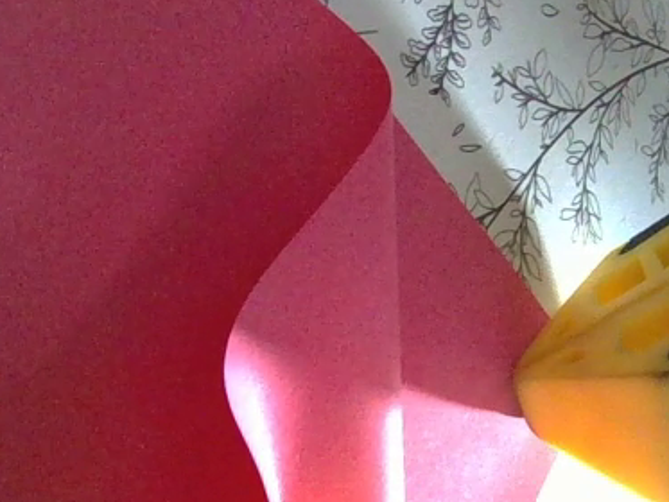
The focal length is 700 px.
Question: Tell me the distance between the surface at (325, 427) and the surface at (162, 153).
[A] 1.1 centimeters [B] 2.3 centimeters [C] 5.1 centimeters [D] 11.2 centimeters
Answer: [C]

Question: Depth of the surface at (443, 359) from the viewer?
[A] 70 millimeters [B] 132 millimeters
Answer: [B]

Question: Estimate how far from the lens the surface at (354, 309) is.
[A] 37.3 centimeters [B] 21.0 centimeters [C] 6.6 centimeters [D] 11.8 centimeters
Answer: [D]

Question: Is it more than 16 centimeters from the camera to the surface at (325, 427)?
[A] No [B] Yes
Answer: [A]

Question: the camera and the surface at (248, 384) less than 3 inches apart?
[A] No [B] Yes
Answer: [A]

